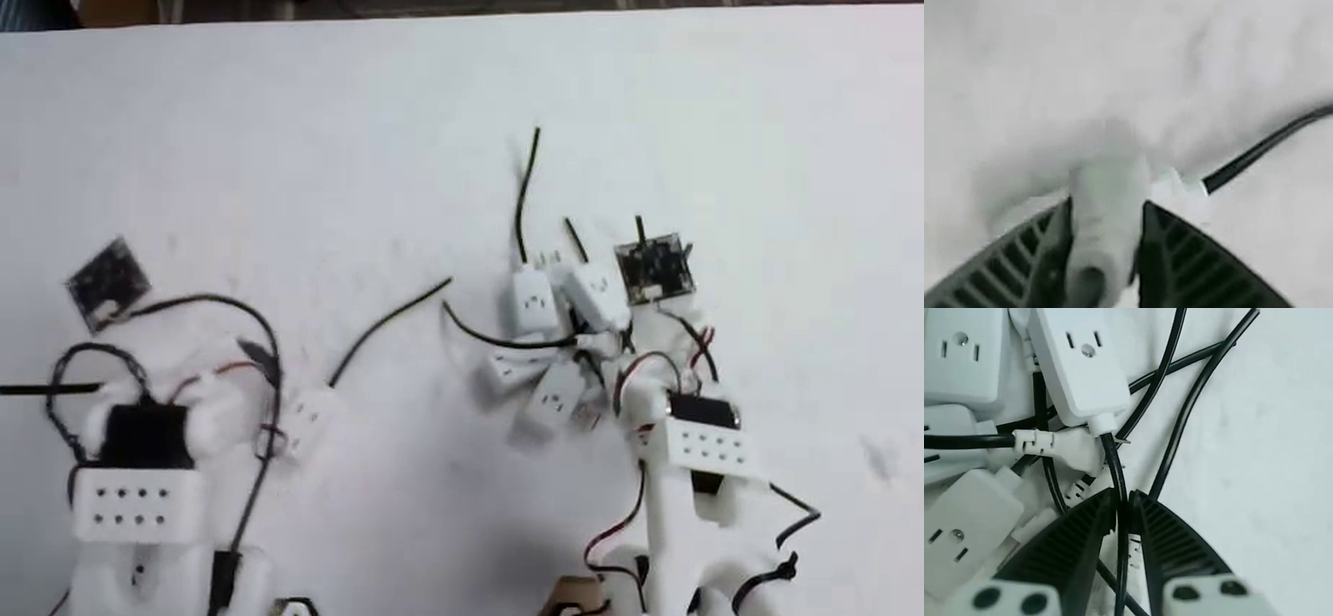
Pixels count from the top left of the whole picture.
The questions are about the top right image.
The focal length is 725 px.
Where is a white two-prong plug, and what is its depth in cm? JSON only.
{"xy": [1106, 199], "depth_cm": 12.6}
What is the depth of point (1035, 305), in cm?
10.5
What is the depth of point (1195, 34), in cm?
21.0
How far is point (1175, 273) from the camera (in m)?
0.113
